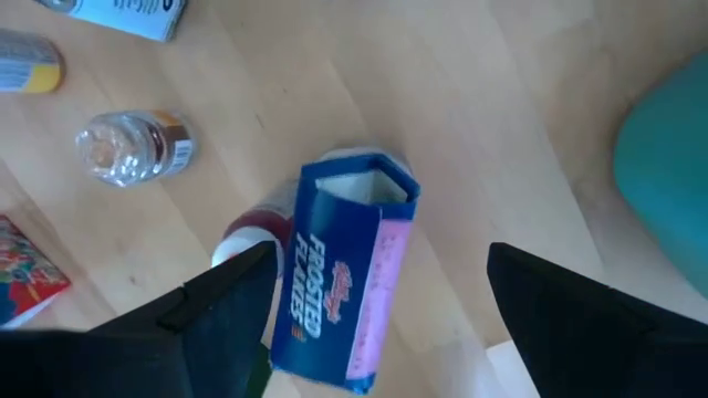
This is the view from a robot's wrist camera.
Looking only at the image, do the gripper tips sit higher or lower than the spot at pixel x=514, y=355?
Higher
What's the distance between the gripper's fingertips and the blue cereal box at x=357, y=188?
2.3 centimeters
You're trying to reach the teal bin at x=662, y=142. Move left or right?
Right
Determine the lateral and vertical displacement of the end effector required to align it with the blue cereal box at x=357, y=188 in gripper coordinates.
Left 0.9 centimeters, then up 2.0 centimeters
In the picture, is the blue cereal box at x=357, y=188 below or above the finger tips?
Above
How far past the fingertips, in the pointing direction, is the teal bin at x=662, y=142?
6.9 centimeters
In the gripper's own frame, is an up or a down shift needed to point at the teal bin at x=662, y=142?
Up
